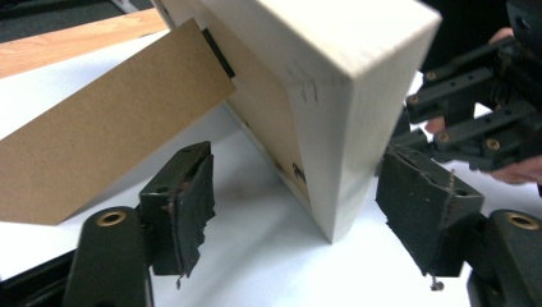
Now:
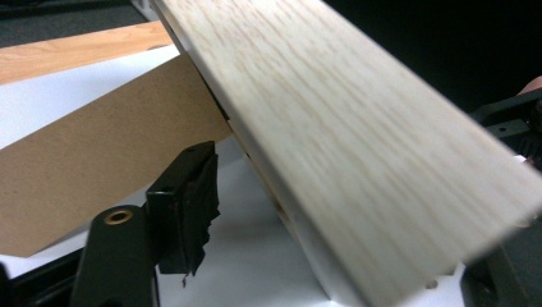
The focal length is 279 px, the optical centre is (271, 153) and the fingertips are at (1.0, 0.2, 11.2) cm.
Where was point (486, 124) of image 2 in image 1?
[455, 74]
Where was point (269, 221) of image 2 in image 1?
[271, 183]
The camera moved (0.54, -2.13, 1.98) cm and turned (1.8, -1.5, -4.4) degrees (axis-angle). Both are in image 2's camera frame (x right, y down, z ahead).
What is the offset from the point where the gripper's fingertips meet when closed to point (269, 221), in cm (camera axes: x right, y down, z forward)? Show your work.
Same point in image 1: (271, 183)
Lens distortion: small
Without the rotation = (271, 183) rotated by (-1.8, 1.5, 4.4) degrees = (276, 192)
Shift in y = 192 - 221 = -29 px
Pixels from centre = 192 - 153 = 39 px
Depth = (focal length × move down - pixels from centre × move ahead) / shift = (279 × (-2.13) - 39 × 1.98) / (-29) = (-594.27 - 77.22) / (-29) = -671.49 / (-29) = 23.2 cm
Right of the camera = (x - centre x) × depth / focal length = (269 - 271) × 23.2 / 279 = -0.2 cm
Down from the camera = (y - centre y) × depth / focal length = (221 - 153) × 23.2 / 279 = 5.7 cm
Offset = (right, down, depth) - fingertips = (-0.2, 5.7, 23.2) - (1.0, 0.2, 11.2) = (-1.2, 5.5, 12.0) cm
Would the fingertips close on that exact spot? no
